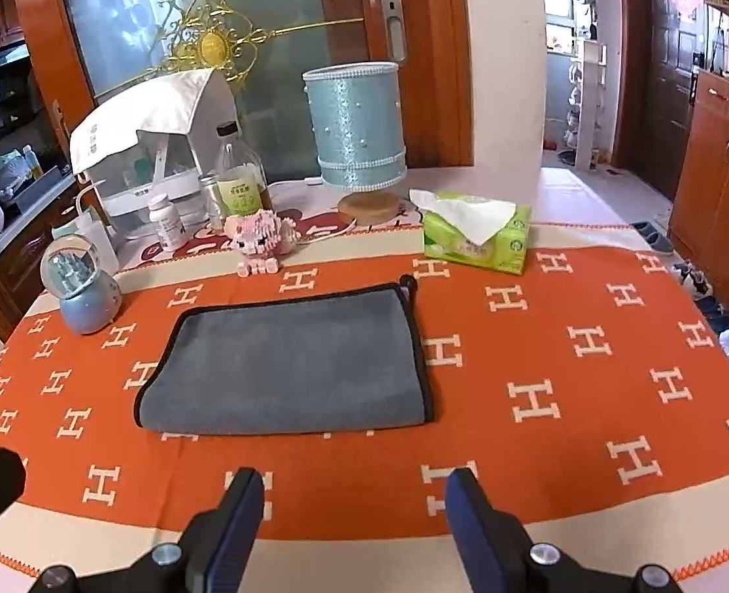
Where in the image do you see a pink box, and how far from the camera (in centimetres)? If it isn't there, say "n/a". n/a
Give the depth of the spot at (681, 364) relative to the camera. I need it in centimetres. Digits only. 35.0
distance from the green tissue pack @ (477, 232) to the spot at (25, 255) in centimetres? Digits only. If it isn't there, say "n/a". 173.2
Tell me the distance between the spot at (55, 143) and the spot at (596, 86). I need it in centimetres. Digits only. 351.7
